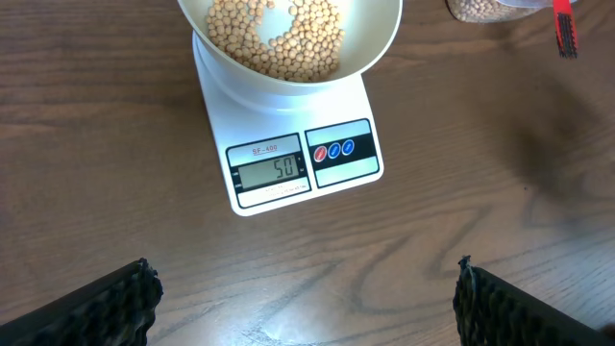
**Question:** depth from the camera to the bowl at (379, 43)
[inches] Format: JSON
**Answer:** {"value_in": 9.2}

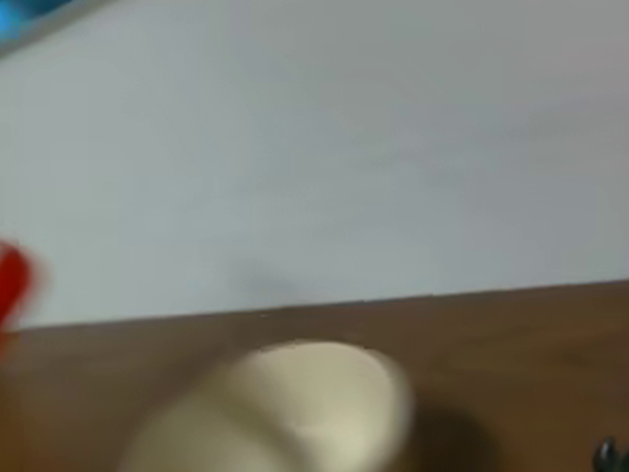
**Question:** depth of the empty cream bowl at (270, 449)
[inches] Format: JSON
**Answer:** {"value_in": 18.2}

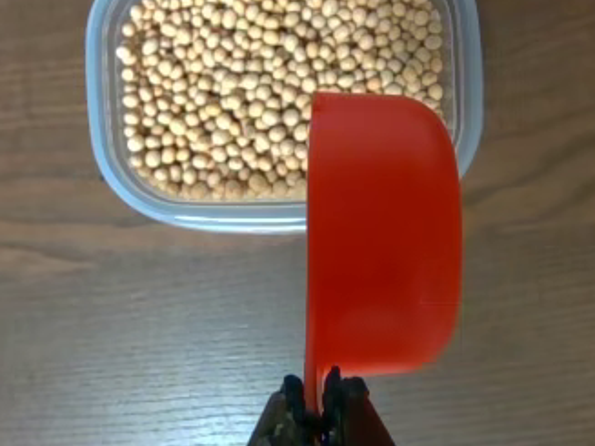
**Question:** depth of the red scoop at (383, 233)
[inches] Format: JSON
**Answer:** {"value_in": 3.7}

